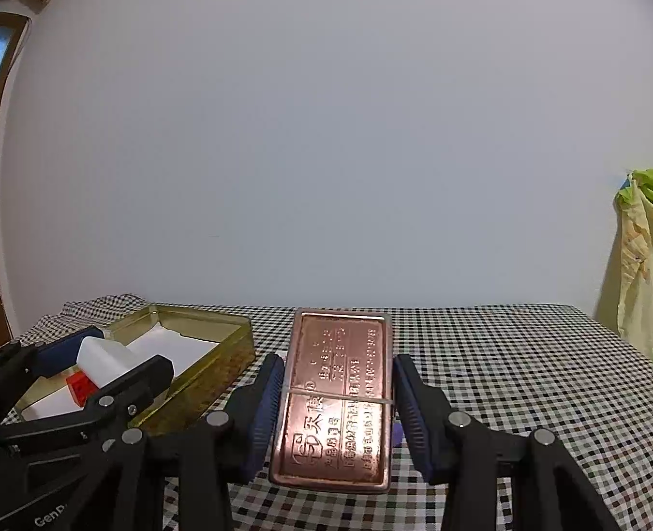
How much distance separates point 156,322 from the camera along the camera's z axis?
0.408 m

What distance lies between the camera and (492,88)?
0.400 metres

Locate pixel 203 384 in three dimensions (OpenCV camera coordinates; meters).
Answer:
(-0.118, 0.111, 0.249)

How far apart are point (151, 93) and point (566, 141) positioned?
2.807 ft

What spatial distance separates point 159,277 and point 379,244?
1.557 ft

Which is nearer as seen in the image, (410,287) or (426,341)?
(426,341)

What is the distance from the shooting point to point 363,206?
0.493 m

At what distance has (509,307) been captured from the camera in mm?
475

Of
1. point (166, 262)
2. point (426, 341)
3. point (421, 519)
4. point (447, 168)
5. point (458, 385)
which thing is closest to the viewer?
point (421, 519)

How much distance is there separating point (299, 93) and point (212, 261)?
1.172ft

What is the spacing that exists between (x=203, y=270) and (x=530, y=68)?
2.516ft

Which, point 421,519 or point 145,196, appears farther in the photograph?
point 145,196

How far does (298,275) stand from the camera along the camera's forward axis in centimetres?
53.9

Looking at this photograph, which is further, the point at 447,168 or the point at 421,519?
the point at 447,168

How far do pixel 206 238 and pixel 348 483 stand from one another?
54.7 cm

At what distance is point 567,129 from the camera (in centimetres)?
38.8

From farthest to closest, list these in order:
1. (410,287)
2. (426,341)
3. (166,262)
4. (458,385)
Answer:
1. (166,262)
2. (410,287)
3. (426,341)
4. (458,385)

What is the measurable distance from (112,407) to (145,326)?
36.6 centimetres

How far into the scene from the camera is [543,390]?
0.767ft

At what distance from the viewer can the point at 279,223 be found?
522mm

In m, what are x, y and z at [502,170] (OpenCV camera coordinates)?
(0.305, -0.171, 0.436)

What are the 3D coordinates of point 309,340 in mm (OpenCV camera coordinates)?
(-7, 29, 115)

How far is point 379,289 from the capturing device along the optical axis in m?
0.521
